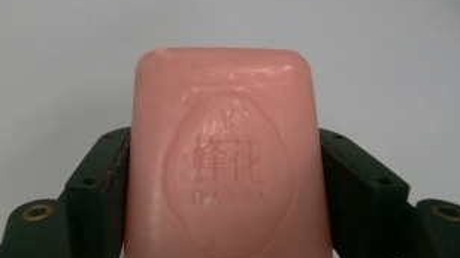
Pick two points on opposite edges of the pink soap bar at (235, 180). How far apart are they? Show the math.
Real size ~ 4.8 cm
Opposite edges: (129, 180), (321, 180)
Size in pixels = 321 - 129 = 192 px
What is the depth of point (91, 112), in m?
0.183
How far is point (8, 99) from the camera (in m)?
0.183
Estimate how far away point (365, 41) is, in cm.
21.6
